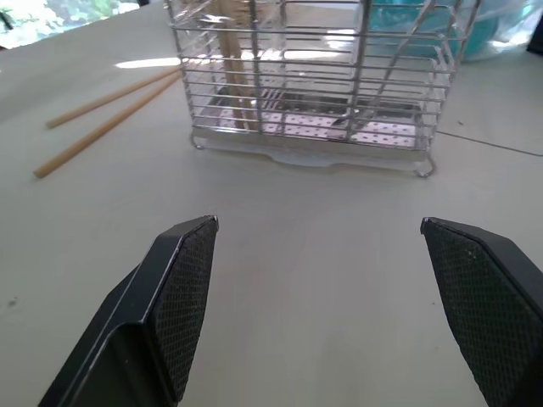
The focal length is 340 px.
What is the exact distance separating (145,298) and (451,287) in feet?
0.239

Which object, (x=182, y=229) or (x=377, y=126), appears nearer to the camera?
(x=182, y=229)

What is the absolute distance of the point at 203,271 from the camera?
8.6 centimetres

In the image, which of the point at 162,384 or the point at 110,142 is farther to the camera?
the point at 110,142

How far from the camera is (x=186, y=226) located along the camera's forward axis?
8.7cm

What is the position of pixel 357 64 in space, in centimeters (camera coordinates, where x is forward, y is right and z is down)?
(24.4, 6.5, -10.2)

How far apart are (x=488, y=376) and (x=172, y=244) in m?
0.072

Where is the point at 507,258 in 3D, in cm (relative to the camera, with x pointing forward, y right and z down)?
(6.8, 4.9, 1.1)

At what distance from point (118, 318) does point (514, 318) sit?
7.1cm

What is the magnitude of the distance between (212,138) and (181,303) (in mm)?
252

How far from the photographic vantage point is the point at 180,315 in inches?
2.71

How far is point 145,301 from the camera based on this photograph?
60mm

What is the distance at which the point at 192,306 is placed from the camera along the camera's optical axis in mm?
76

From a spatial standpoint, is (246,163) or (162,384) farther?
(246,163)

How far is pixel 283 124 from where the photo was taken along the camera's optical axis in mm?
298

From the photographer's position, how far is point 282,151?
288 millimetres

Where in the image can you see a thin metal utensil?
(393, 66)

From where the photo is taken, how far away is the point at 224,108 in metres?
0.326
